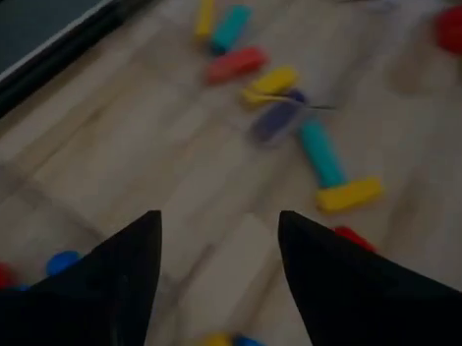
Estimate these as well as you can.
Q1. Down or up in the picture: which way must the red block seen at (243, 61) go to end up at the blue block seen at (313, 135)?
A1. down

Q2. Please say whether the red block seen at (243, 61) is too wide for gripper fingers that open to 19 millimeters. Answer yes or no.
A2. yes

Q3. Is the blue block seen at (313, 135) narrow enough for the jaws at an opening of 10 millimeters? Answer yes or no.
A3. no

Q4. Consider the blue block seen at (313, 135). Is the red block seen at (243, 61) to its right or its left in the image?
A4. left

